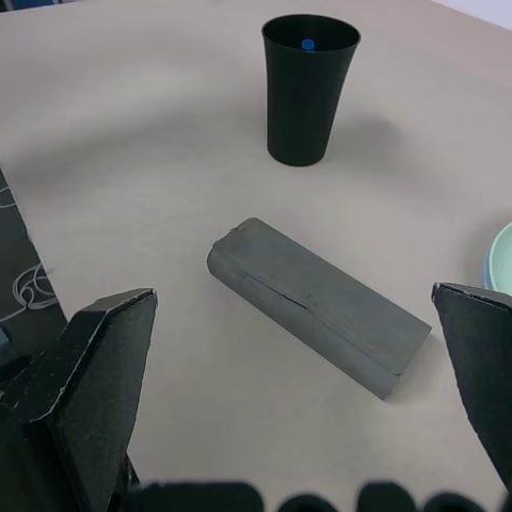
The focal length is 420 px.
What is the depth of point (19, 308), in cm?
115.8
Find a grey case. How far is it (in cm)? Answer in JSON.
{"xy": [369, 336], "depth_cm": 24.9}
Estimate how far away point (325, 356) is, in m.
0.25
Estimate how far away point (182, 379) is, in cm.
25.1
